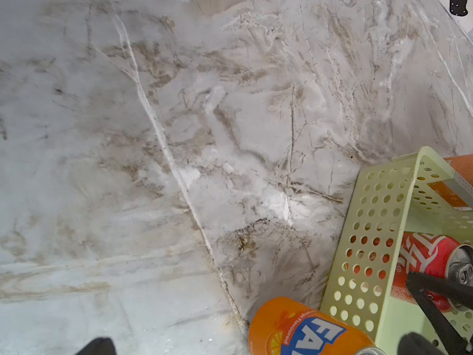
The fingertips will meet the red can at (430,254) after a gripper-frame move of 14.9 cm right, 7.4 cm down and 13.5 cm forward.
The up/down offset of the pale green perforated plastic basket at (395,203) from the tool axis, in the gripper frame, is 5.8 cm down.
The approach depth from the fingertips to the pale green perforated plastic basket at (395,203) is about 18.7 cm.
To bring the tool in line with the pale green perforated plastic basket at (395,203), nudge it right.
